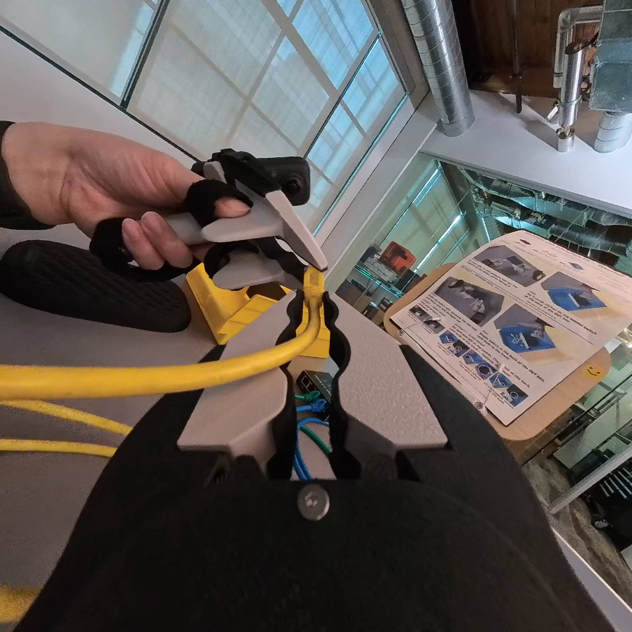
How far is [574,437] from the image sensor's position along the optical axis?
15.628 ft

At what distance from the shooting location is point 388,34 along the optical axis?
8.715ft

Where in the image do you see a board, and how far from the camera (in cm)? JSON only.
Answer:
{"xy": [499, 324], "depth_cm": 51.5}

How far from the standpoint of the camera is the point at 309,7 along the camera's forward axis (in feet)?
7.51

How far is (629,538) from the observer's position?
125.47 inches

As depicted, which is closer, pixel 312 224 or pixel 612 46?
pixel 612 46

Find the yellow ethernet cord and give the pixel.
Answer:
[170,372]

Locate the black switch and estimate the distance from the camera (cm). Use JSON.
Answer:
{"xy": [316, 379], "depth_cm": 41.9}

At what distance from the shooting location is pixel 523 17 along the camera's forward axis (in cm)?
238.5

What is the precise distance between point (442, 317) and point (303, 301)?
506mm

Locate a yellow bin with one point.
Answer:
(239, 306)

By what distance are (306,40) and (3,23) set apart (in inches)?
82.66

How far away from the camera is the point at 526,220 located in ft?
12.50

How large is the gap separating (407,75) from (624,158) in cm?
223.3

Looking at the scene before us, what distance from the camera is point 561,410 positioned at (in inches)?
16.75

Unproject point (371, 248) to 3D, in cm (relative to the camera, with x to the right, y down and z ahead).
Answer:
(81.3, -99.4, 393.3)

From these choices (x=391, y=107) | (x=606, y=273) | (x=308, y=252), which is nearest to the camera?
(x=308, y=252)

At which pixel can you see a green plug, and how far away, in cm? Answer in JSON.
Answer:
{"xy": [305, 396], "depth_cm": 37.9}

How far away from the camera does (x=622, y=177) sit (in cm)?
211.3

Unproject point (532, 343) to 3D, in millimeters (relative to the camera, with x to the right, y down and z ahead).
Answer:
(388, 48, 479)

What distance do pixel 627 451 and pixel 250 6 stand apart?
17.222ft

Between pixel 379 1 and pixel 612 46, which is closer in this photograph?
pixel 612 46
